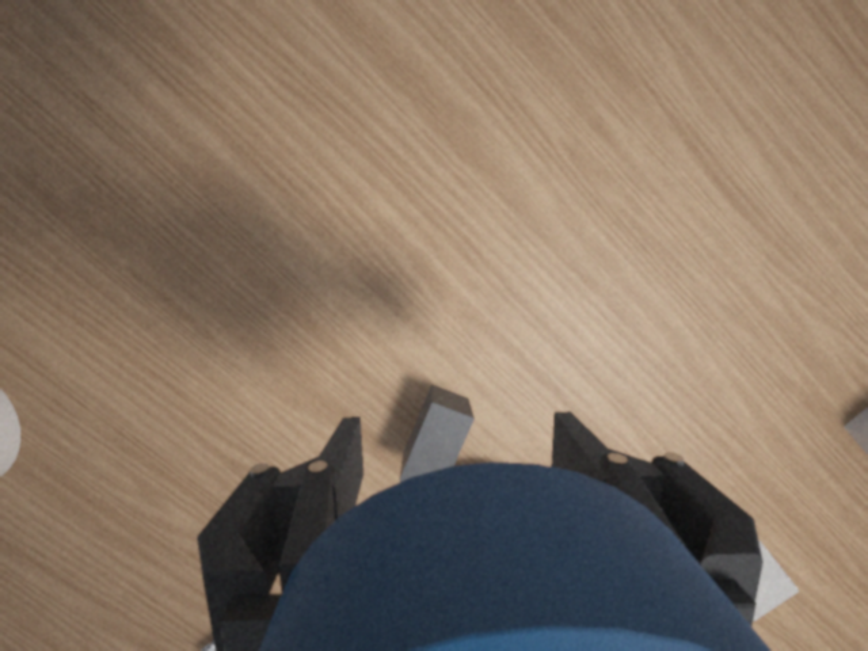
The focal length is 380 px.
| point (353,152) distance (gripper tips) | 181 millimetres |
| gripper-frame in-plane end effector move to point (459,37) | 8 millimetres right; 185 millimetres up |
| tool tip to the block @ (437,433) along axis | 79 millimetres |
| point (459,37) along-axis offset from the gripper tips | 124 millimetres |
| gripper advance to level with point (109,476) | 111 millimetres |
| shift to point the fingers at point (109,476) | 227 millimetres left; 85 millimetres down |
